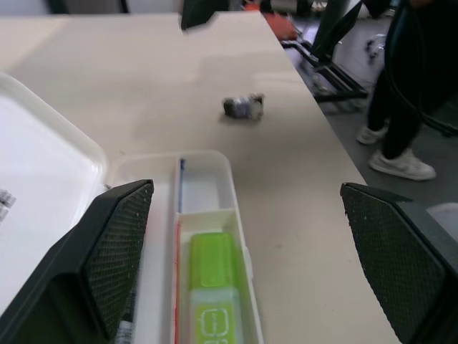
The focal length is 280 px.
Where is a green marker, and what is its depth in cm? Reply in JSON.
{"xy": [215, 317], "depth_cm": 13.5}
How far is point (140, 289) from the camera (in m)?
0.155
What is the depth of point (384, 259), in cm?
7.5
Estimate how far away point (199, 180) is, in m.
0.212
